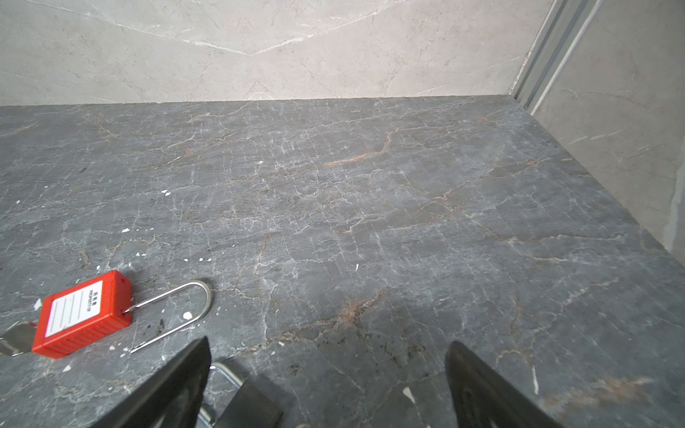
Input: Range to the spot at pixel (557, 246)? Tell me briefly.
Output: About 21.0 cm from the camera.
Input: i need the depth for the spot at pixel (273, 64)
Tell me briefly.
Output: Roughly 38.8 cm.
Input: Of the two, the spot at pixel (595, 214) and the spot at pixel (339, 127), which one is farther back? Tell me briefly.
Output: The spot at pixel (339, 127), I'd say.
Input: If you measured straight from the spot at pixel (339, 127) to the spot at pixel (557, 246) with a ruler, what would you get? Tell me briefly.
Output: They're about 26.9 cm apart.
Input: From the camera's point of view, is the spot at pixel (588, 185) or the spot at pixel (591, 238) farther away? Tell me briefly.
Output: The spot at pixel (588, 185) is further.
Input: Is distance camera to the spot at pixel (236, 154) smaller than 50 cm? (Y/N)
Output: Y
